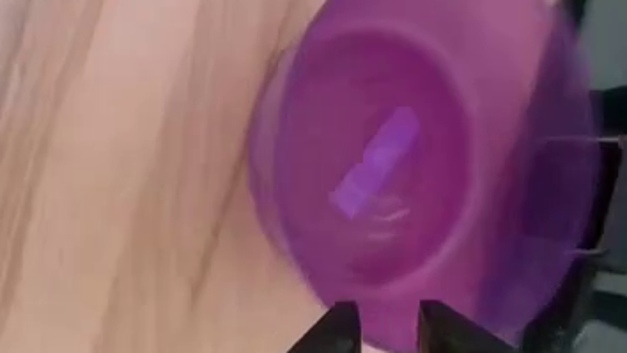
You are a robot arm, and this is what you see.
the purple bowl at (415,139) L-R distance from jaws	right by 1.7 cm
remaining stroke from the fingertips to the purple bowl at (415,139)	11.0 cm
